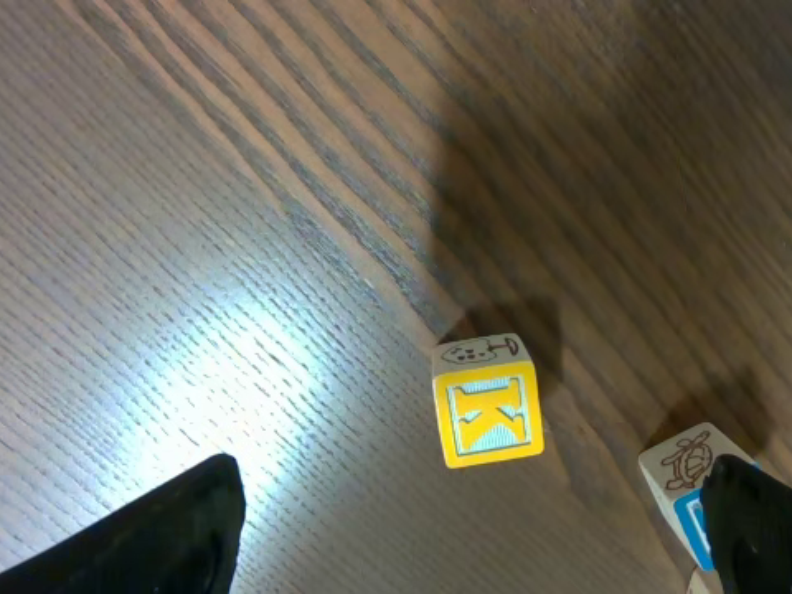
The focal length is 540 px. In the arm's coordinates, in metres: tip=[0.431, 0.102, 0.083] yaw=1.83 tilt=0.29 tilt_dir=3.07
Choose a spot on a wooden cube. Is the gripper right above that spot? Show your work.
Wooden cube: pixel (485, 385)
Spot straight below the gripper: (445, 378)
Error right in the picture ≈ 0.012 m
Error up in the picture ≈ -0.002 m
Picture right, in the arm's axes = (cos(yaw), sin(yaw)) = (cos(1.83), sin(1.83)) = (-0.256, 0.967)
Picture up, in the arm's axes = (-sin(yaw), cos(yaw)) = (-0.967, -0.256)
Move = error right × picture right + error up × picture up = 0.012 × (-0.256, 0.967) + (-0.002) × (-0.967, -0.256) = (-0.001, 0.012) m
New position = tip + move = (0.431, 0.102) + (-0.001, 0.012) = (0.430, 0.114) m
Length of the move = √((-0.001)² + 0.012²) = 0.012 m
Lined up (within 0.02 m)? 0.012 < 0.02, so yes
